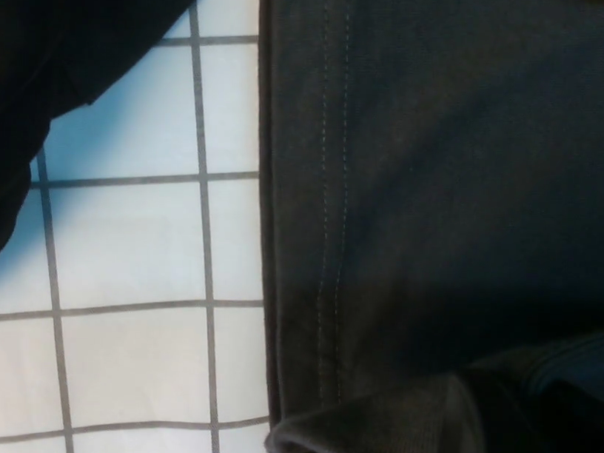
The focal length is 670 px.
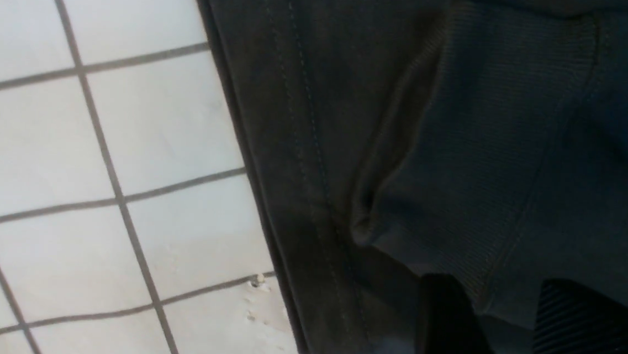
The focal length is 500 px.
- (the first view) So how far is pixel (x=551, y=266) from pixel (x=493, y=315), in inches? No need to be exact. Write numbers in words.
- one inch
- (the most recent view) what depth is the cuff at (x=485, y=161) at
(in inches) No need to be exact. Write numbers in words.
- six inches
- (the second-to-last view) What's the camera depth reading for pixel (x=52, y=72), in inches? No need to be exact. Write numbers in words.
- six inches
